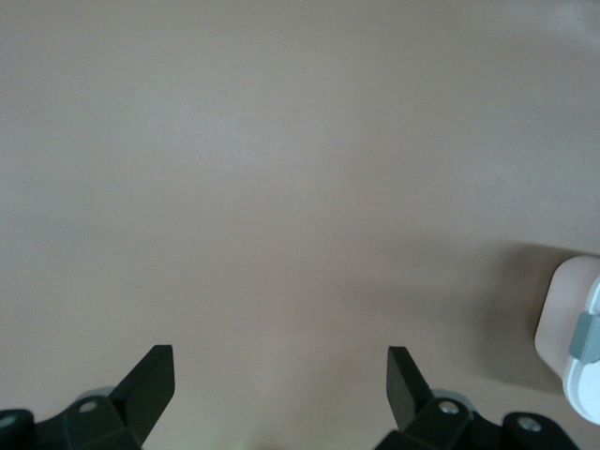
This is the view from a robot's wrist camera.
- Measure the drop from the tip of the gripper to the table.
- Approx. 19.5 inches
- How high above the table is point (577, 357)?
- Approx. 6.1 inches
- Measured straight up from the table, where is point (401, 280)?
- Approx. 0.0 inches
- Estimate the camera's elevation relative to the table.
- Approx. 25.6 inches
